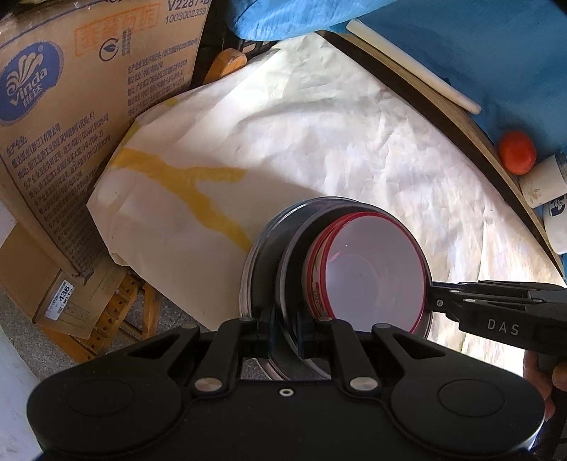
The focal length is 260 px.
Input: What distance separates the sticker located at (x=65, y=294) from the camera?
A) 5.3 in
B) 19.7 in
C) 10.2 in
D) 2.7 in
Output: C) 10.2 in
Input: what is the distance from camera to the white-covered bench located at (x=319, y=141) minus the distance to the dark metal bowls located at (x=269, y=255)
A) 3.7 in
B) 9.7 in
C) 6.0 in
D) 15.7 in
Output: A) 3.7 in
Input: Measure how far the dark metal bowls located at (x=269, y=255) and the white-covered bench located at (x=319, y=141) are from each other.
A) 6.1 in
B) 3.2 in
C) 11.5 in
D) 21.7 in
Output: A) 6.1 in
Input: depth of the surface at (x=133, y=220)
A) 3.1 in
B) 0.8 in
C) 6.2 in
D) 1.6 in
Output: C) 6.2 in
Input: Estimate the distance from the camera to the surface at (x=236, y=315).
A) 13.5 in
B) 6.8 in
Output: B) 6.8 in
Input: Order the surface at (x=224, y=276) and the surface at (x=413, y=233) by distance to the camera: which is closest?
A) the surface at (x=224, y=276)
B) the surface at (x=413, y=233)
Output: A) the surface at (x=224, y=276)
